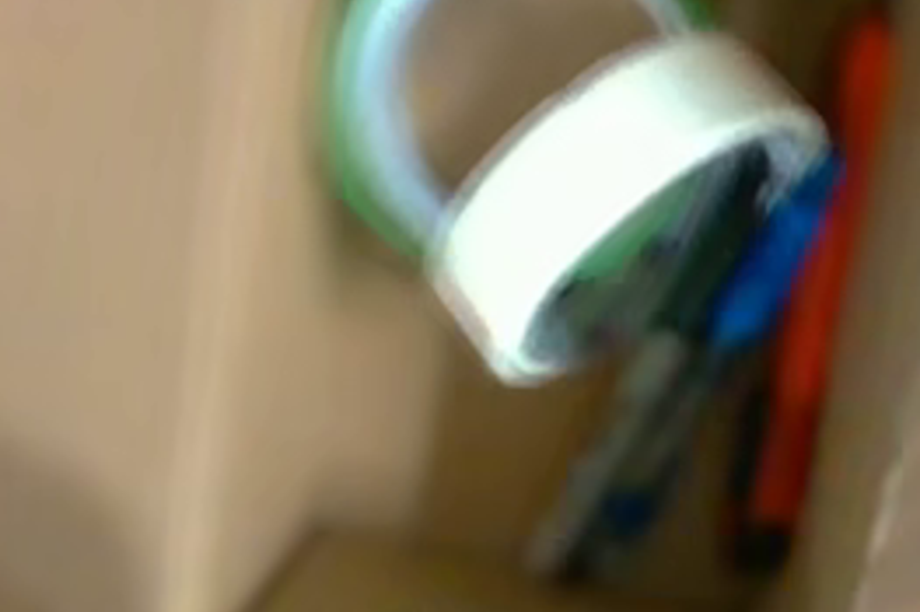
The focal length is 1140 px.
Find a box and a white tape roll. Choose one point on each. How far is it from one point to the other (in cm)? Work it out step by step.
Box: pixel (92, 442), depth ≈ 25.7 cm
White tape roll: pixel (683, 99), depth ≈ 24.8 cm
Offset in the image plane ≈ 15.2 cm
Depth offset = 25.7 - 24.8 = 0.9 cm
Straight-line distance = √(offset in the image plane² + depth offset²) = √(15.2² + 0.9²) = 15.2 cm
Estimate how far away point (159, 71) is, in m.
0.239
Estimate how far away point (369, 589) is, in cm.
32.2
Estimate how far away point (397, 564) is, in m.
0.335
